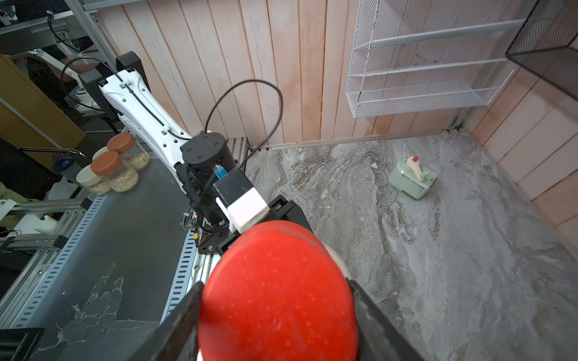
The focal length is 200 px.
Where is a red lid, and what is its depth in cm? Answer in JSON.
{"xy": [278, 311], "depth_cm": 7.3}
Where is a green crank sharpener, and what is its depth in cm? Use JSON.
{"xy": [412, 179], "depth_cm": 48.4}
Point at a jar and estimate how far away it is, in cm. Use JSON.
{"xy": [109, 166], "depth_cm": 60.1}
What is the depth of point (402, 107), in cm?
51.1
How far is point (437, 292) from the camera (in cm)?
39.2
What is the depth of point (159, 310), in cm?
44.4
